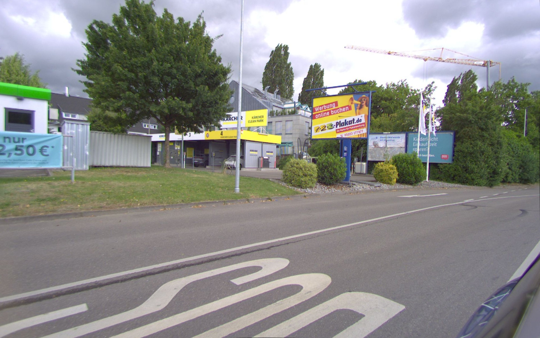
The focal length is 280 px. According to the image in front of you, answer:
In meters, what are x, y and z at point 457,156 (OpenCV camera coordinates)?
(16.44, -0.76, 24.05)

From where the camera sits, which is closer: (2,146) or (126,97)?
(2,146)

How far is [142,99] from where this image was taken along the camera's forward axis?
12.7m

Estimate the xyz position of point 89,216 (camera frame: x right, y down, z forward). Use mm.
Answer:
(-4311, 1189, 6784)

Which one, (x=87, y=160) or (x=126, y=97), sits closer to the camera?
(x=126, y=97)

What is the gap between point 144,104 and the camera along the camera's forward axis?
50.0 feet

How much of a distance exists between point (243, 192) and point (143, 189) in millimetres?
3538

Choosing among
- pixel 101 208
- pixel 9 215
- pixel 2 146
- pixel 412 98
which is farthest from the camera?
pixel 412 98

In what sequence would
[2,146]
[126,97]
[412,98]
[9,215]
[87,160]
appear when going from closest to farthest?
[9,215] → [2,146] → [126,97] → [87,160] → [412,98]

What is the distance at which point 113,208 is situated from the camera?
23.7 ft

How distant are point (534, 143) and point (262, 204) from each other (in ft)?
113

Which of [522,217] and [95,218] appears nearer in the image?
[95,218]

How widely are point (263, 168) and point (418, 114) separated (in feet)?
51.5

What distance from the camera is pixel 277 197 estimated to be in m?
10.9

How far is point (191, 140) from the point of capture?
32.3 meters

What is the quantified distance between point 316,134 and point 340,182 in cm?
377

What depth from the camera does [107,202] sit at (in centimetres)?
747

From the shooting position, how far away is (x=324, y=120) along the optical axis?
58.0ft

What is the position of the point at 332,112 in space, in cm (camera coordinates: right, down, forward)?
(413, -316, 1734)

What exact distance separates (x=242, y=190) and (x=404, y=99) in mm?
46348

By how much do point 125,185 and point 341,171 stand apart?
390 inches

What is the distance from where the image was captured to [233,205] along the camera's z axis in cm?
919

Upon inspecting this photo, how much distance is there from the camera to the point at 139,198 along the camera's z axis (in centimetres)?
816
